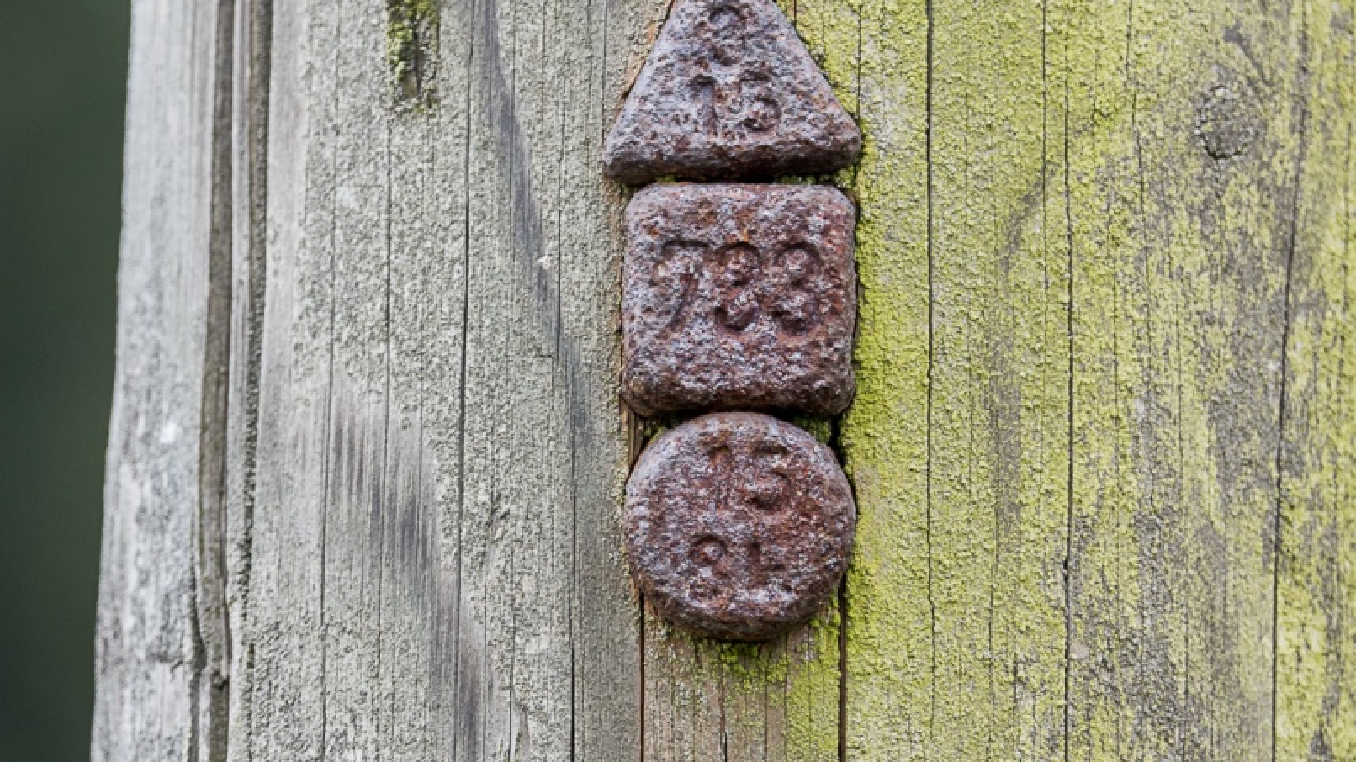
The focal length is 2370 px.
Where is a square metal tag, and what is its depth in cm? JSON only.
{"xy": [737, 300], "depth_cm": 36.9}
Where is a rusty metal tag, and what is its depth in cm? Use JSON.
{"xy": [729, 91], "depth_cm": 37.3}
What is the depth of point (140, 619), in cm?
42.0
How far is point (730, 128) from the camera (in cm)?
37.2
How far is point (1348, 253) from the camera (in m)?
0.39
